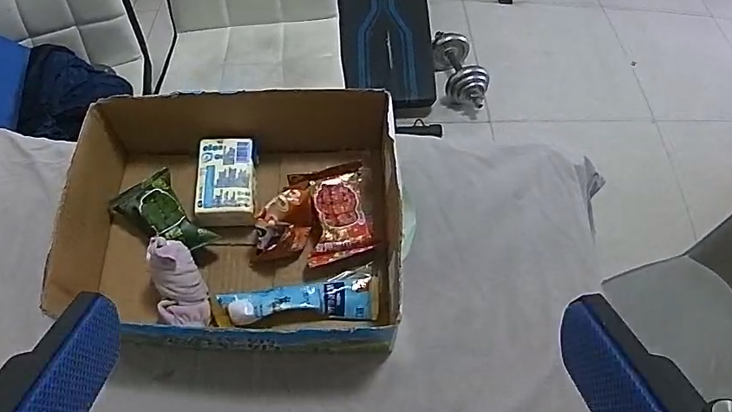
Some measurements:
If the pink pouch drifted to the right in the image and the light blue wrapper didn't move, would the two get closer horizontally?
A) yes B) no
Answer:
A
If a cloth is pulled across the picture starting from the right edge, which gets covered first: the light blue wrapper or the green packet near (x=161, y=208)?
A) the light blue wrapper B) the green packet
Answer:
A
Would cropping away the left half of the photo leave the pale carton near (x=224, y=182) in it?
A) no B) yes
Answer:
A
